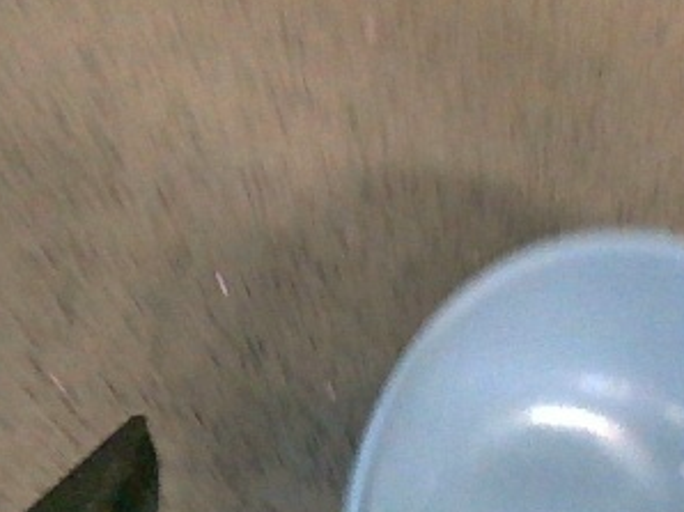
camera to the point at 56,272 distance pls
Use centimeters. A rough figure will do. It's roughly 23 centimeters from the lens.
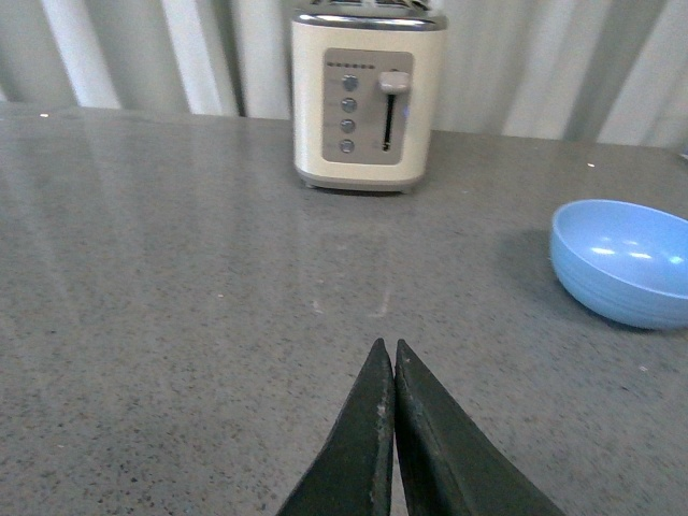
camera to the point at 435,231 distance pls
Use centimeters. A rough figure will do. It's roughly 44 centimeters from the lens.
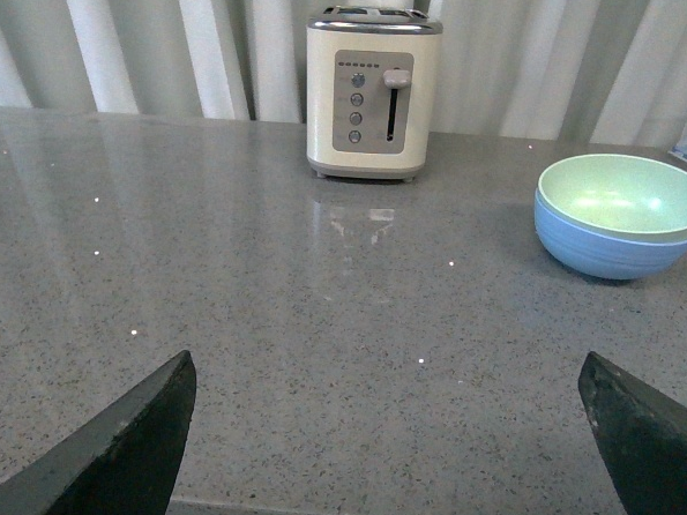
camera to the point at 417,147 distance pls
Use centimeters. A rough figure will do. It's roughly 55 centimeters from the lens.
